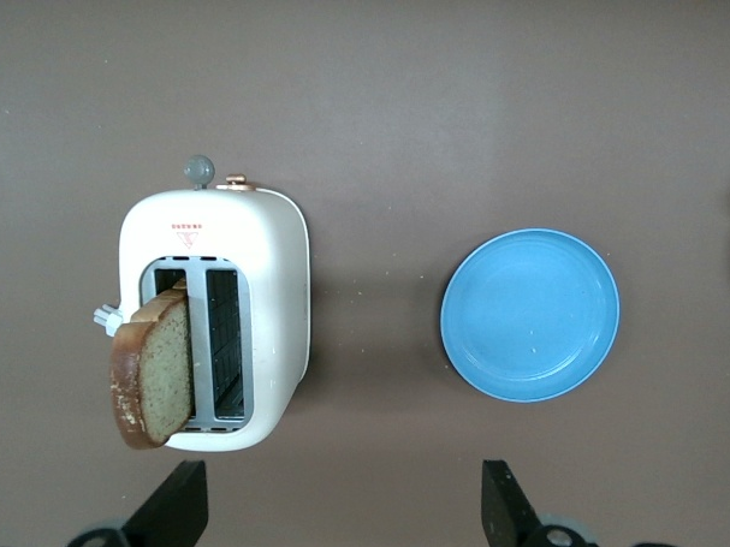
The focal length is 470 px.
In the camera's view, which way, left or right, should the toaster be pushed to move it toward the gripper?
Right.

If the gripper slid straight sideways into the toaster, which side of the toaster, as the camera sees it, would not take the hit, right or left?
Left.

